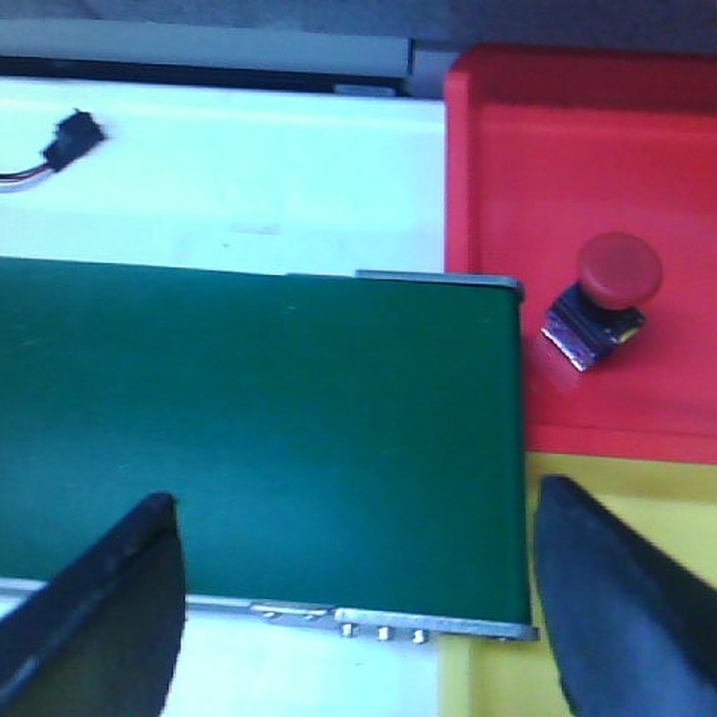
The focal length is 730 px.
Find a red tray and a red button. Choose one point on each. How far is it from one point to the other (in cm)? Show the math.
Red tray: pixel (695, 156), depth ≈ 45.8 cm
Red button: pixel (619, 268), depth ≈ 33.5 cm
Gap across the image ≈ 12.1 cm
Depth gap = 45.8 − 33.5 = 12.3 cm
Total distance = √(gap across the image² + depth gap²) = √(12.1² + 12.3²) = 17.3 cm
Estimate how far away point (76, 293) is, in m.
0.346
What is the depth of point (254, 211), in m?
0.450
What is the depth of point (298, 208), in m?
0.451
